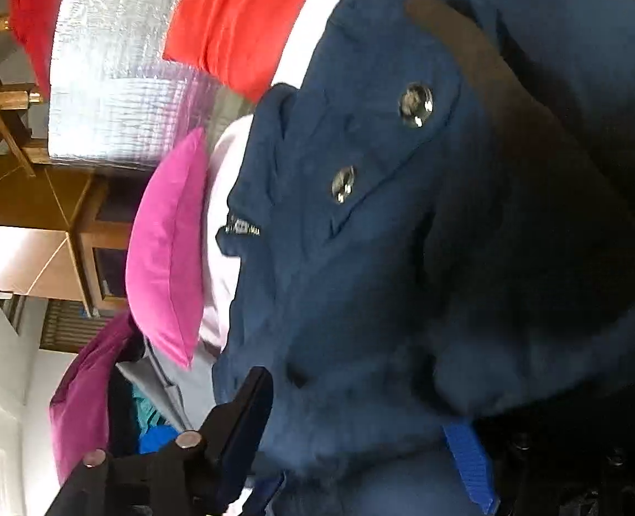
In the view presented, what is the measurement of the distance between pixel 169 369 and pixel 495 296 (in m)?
0.82

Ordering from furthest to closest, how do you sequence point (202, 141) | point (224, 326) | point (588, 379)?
point (224, 326), point (202, 141), point (588, 379)

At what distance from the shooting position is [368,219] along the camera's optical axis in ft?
0.34

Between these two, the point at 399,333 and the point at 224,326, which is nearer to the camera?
the point at 399,333

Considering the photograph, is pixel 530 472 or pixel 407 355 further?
pixel 407 355

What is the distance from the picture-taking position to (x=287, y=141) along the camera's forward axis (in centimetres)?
24.1

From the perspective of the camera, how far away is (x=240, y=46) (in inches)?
21.77

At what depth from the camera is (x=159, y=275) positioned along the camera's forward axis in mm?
512

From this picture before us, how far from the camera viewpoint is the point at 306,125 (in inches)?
8.44

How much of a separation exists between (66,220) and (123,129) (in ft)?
1.04

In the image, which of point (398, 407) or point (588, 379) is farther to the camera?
point (398, 407)

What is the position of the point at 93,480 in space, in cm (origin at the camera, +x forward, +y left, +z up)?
(5.7, 5.7, -5.3)

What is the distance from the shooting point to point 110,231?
0.86 m

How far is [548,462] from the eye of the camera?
5.6cm

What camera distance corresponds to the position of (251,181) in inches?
10.94

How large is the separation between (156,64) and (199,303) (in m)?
0.63

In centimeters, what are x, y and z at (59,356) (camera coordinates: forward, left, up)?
(368.1, 373.6, -128.6)

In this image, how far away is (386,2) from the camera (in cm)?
12.5

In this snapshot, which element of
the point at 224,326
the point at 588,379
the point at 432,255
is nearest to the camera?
the point at 588,379

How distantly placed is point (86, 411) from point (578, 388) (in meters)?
0.99

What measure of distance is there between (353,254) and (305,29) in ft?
1.36

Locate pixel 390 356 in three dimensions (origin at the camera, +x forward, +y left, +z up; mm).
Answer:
(94, -21, -28)
